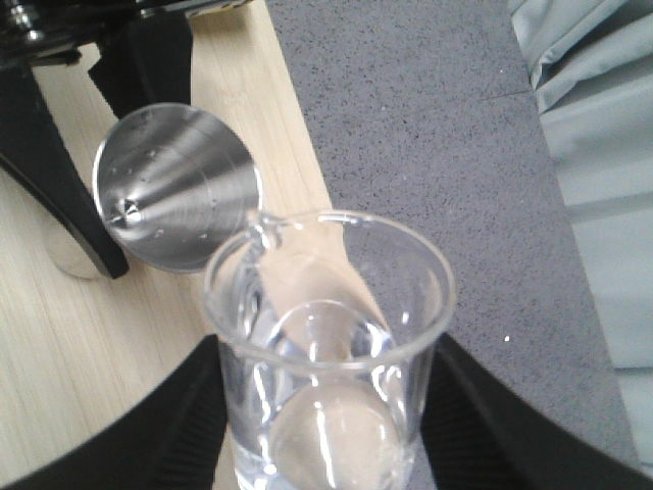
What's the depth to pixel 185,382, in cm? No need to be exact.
9 cm from the camera.
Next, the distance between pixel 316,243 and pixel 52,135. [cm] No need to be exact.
approx 8 cm
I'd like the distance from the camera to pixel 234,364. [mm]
Close to 104 mm.
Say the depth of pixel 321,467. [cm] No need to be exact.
Maybe 12 cm.
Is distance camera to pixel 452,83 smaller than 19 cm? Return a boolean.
false
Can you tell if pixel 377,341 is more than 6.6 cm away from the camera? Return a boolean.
true
